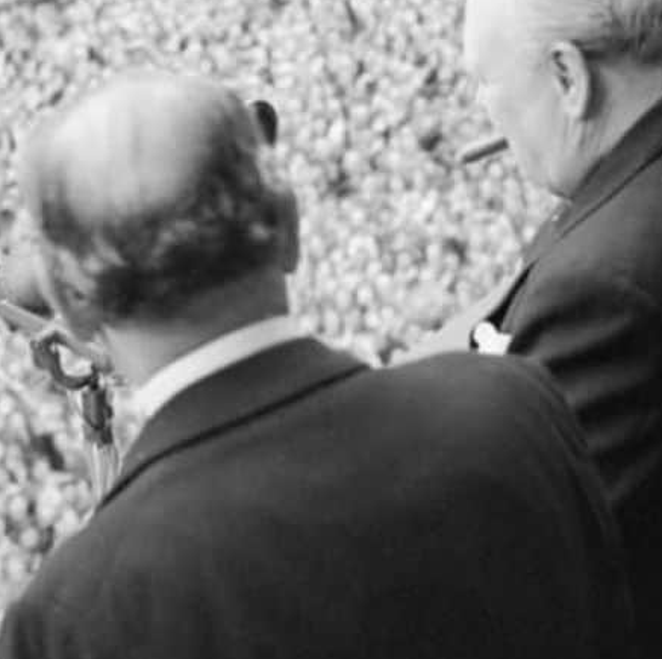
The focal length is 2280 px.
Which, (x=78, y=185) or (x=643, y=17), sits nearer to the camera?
(x=78, y=185)

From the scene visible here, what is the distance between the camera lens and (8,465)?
3550 mm

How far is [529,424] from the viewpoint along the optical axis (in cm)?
131

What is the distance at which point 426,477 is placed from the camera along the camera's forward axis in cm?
126

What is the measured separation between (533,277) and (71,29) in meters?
2.37

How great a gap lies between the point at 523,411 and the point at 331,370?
127 millimetres

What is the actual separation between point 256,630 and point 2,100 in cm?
252

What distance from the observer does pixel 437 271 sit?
4.30 metres

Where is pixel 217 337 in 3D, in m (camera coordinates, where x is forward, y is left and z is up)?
(1.23, 0.06, 0.00)

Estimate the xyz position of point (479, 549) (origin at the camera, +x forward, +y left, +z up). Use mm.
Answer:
(1286, -82, -122)

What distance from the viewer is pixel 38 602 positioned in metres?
1.18

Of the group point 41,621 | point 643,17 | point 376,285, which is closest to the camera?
point 41,621

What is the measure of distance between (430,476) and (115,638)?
0.20 meters

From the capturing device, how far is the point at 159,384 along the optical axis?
4.05 feet

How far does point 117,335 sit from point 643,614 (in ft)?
1.88

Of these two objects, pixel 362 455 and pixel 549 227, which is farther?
pixel 549 227

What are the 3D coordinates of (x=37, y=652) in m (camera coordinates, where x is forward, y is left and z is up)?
(1.18, 0.15, -0.17)

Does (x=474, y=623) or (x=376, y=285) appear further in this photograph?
(x=376, y=285)

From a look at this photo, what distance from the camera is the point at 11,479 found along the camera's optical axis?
11.7ft

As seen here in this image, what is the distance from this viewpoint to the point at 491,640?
4.29ft

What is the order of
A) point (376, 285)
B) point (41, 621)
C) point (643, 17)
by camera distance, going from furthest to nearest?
point (376, 285) > point (643, 17) > point (41, 621)

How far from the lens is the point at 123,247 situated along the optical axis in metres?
1.19

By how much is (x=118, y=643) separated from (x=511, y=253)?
3328 mm
